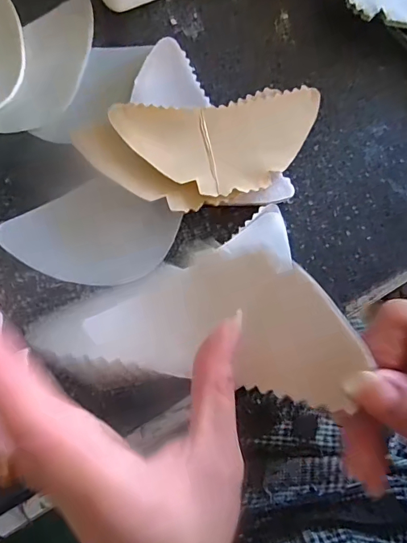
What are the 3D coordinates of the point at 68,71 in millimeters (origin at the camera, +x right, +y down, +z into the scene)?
(-101, -150, 316)

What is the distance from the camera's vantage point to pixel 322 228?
298mm

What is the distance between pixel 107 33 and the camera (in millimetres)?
327

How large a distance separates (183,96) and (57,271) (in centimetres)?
15.5

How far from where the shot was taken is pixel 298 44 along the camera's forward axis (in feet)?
1.08

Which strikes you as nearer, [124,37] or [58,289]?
[58,289]

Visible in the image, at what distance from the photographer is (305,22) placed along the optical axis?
33.2 centimetres

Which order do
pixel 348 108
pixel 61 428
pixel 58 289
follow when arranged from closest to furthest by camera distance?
pixel 61 428
pixel 58 289
pixel 348 108

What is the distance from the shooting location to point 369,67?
323 millimetres

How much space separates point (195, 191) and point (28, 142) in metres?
0.13

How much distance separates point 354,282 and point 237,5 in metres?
0.24

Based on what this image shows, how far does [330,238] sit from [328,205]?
0.03m

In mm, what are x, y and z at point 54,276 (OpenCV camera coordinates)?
(-101, 3, 288)

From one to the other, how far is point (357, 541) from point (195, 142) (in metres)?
0.31

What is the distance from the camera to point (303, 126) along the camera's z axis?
30.4cm

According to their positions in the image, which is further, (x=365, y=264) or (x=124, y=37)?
(x=124, y=37)

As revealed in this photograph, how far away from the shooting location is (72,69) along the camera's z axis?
1.037ft

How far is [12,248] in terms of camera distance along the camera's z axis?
0.960 feet

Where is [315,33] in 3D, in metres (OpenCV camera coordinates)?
(0.088, -0.187, 0.329)

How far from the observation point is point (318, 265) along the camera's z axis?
291 millimetres

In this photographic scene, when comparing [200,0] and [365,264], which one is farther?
[200,0]

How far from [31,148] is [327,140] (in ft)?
0.71

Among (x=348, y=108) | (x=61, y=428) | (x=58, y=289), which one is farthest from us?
(x=348, y=108)
